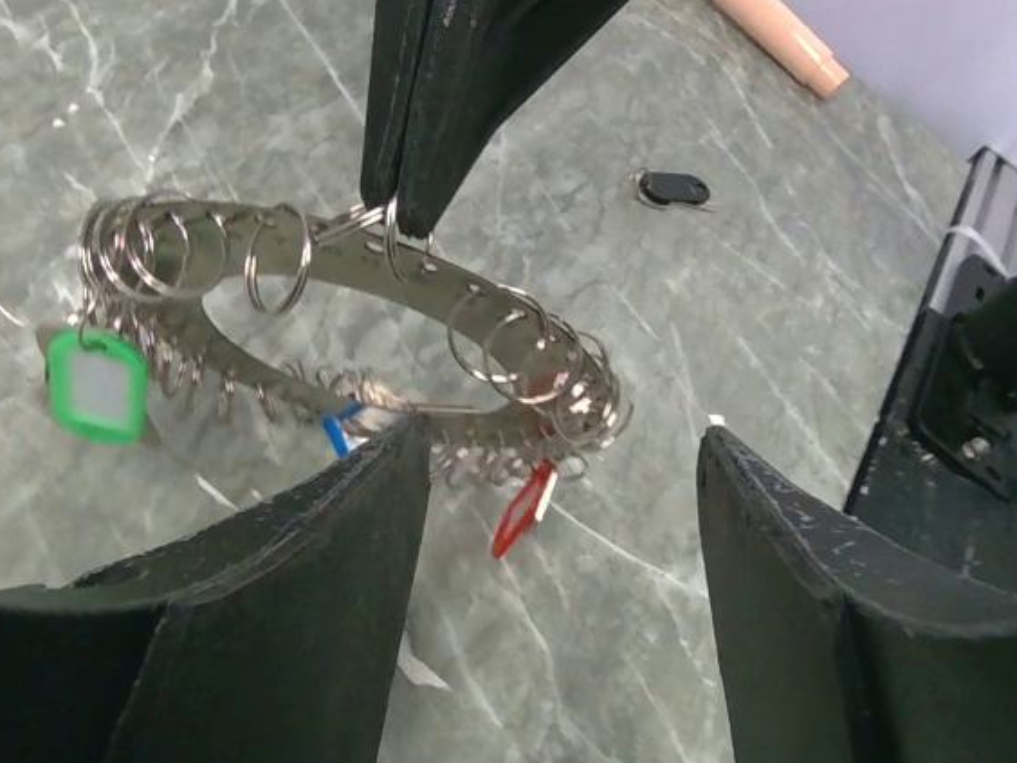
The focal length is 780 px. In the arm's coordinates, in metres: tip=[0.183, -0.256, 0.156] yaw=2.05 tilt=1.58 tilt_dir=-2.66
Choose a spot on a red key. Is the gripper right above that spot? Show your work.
Red key: at (522, 513)
Going straight down, the gripper lands at: (394, 661)
Offset right in the picture ≈ 0.037 m
Offset up in the picture ≈ 0.058 m
Picture right, in the arm's axes = (cos(yaw), sin(yaw)) = (cos(2.05), sin(2.05)) = (-0.461, 0.887)
Picture up, in the arm's axes = (-sin(yaw), cos(yaw)) = (-0.887, -0.461)
Move = offset right * picture right + offset up * picture up = 0.037 * (-0.461, 0.887) + 0.058 * (-0.887, -0.461) = (-0.069, 0.006) m
Target = tip + move = (0.183, -0.256) + (-0.069, 0.006) = (0.114, -0.250) m
Length of the move = sqrt((-0.069)^2 + 0.006^2) = 0.069 m
Lined up (within 0.02 m)? 0.069 >= 0.02, so no
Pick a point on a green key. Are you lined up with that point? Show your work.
Green key: at (96, 386)
Going straight down, the gripper lands at: (394, 661)
Offset right in the picture ≈ -0.096 m
Offset up in the picture ≈ 0.032 m
Picture right, in the arm's axes = (cos(yaw), sin(yaw)) = (cos(2.05), sin(2.05)) = (-0.461, 0.887)
Picture up, in the arm's axes = (-sin(yaw), cos(yaw)) = (-0.887, -0.461)
Move = offset right * picture right + offset up * picture up = -0.096 * (-0.461, 0.887) + 0.032 * (-0.887, -0.461) = (0.016, -0.100) m
Target = tip + move = (0.183, -0.256) + (0.016, -0.100) = (0.199, -0.356) m
Length of the move = sqrt(0.016^2 + (-0.100)^2) = 0.101 m
Lined up (within 0.02 m)? 0.101 >= 0.02, so no
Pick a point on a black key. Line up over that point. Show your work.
Black key: at (671, 190)
Going straight down, the gripper lands at: (394, 661)
Offset right in the picture ≈ 0.109 m
Offset up in the picture ≈ 0.276 m
Picture right, in the arm's axes = (cos(yaw), sin(yaw)) = (cos(2.05), sin(2.05)) = (-0.461, 0.887)
Picture up, in the arm's axes = (-sin(yaw), cos(yaw)) = (-0.887, -0.461)
Move = offset right * picture right + offset up * picture up = 0.109 * (-0.461, 0.887) + 0.276 * (-0.887, -0.461) = (-0.295, -0.031) m
Target = tip + move = (0.183, -0.256) + (-0.295, -0.031) = (-0.112, -0.287) m
Length of the move = sqrt((-0.295)^2 + (-0.031)^2) = 0.297 m
Lined up to begin with (within 0.02 m)? 0.297 >= 0.02, so no
